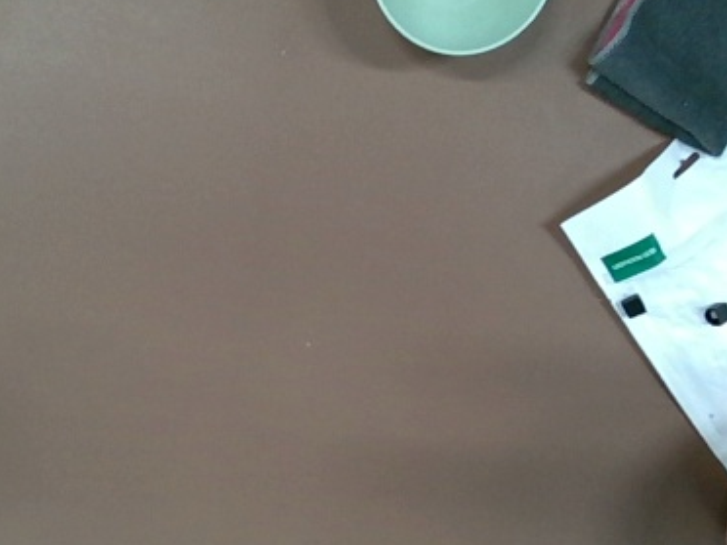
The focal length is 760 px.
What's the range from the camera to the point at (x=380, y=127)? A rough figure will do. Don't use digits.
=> fifty-six centimetres
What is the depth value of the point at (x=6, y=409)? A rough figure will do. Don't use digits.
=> fifty-seven centimetres
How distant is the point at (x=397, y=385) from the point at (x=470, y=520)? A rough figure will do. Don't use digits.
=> thirteen centimetres
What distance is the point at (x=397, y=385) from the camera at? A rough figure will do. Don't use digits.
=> fifty-nine centimetres
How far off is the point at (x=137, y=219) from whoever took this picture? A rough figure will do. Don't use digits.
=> fifty-six centimetres
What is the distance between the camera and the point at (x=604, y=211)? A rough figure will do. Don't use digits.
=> fifty-seven centimetres
